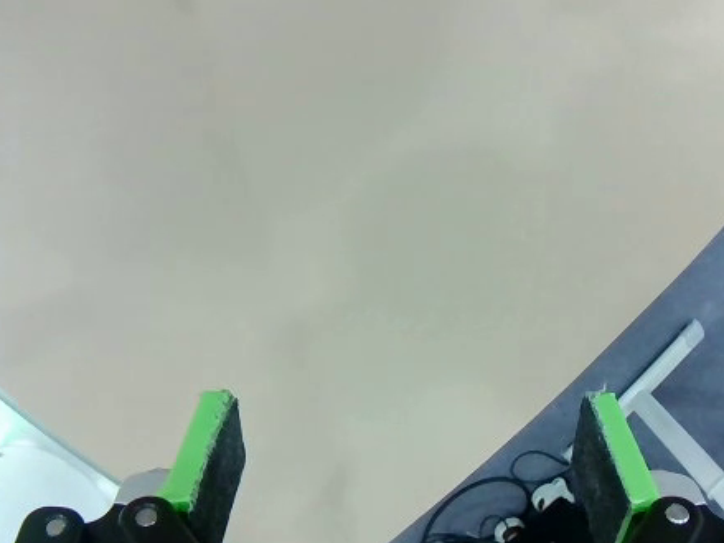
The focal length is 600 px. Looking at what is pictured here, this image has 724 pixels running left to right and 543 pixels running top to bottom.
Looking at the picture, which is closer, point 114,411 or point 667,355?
point 114,411

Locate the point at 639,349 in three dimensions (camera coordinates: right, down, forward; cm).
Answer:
(68.8, 19.7, 138.1)

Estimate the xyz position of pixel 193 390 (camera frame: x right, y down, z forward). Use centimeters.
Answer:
(-9.7, 6.8, 33.3)

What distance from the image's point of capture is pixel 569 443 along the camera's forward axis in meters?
1.465

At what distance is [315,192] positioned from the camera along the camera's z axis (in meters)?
0.302

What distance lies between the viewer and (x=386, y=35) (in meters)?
0.278

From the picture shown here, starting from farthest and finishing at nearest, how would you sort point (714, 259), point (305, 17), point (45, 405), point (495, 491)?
point (495, 491) > point (714, 259) > point (45, 405) > point (305, 17)

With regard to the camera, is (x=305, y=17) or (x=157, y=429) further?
(x=157, y=429)

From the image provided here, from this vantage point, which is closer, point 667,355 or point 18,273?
point 18,273

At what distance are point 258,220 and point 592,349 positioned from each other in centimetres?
21.5

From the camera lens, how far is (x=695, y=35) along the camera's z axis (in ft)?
0.954

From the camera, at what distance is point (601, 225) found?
1.066ft

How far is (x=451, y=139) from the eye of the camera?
30.0 cm

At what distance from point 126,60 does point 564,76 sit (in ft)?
0.738

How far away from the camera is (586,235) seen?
326 mm

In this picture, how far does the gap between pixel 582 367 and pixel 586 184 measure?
11.7cm

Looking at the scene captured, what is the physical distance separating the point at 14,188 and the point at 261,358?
6.54 inches

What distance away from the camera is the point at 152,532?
87mm

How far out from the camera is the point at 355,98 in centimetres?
28.8

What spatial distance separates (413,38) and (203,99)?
0.107 metres

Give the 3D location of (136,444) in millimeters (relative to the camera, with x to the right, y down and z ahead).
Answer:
(-140, 105, 341)

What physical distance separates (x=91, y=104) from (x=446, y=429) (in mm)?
275

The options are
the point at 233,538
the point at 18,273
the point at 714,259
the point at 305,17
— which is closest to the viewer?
the point at 305,17
